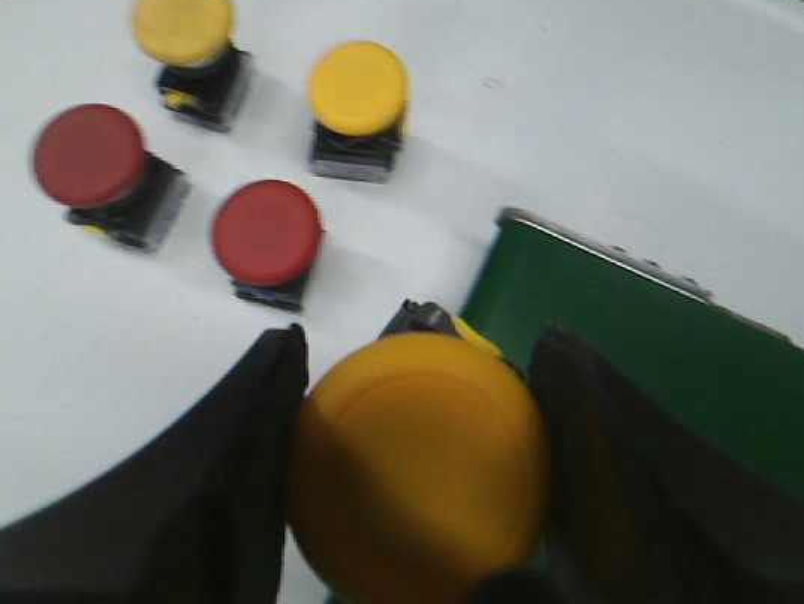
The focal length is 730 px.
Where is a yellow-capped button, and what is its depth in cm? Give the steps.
Location: (184, 11)
Edges: (134, 18), (232, 18)
Size in pixels = 232 − 134 = 98 px
Real size ≈ 3.6 cm
Depth = focal length × real size ÷ size in pixels = 730 × 3.6 ÷ 98 = 26.8 cm
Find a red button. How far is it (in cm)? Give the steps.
Location: (87, 155)
Edges: (66, 110), (112, 202)
Size in pixels = √((112 − 66)² + (202 − 110)²) = 103 px
Real size ≈ 3.8 cm
Depth = focal length × real size ÷ size in pixels = 730 × 3.8 ÷ 103 = 26.9 cm
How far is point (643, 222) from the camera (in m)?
0.35
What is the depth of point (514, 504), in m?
0.10
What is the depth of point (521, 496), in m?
0.10
